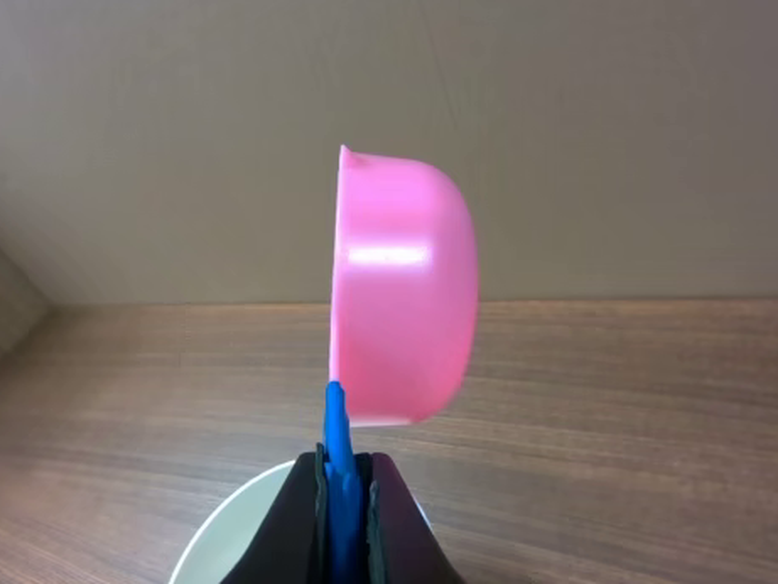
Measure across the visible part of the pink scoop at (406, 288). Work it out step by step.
Real size ≈ 3.1 cm
Endpoints: (332, 285), (476, 291)
Apparent size = √((476 − 332)² + (291 − 285)²) = 144 px
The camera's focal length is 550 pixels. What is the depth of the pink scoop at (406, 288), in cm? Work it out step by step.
Depth = focal length × real size / apparent size = 550 × 3.1 / 144 = 11.8 cm
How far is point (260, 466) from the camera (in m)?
0.503
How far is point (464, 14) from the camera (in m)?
0.367
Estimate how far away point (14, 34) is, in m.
0.543
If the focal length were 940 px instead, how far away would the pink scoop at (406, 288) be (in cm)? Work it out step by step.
Depth = focal length × real size / apparent size = 940 × 3.1 / 144 = 20.2 cm
